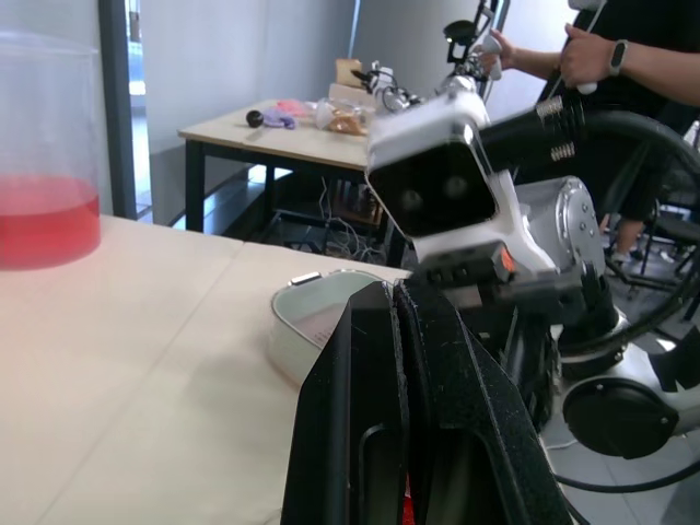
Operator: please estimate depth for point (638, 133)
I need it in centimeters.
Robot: The depth of point (638, 133) is 15 cm.
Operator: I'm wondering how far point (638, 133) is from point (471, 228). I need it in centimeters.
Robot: A straight line from point (471, 228) to point (638, 133) would be 6 cm long.
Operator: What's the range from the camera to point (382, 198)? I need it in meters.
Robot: From the viewpoint of this photo, point (382, 198) is 0.17 m away.
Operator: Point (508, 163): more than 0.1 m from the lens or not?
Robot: yes
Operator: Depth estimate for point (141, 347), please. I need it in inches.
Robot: From where the picture was taken, point (141, 347) is about 17 in away.
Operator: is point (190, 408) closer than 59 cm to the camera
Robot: yes
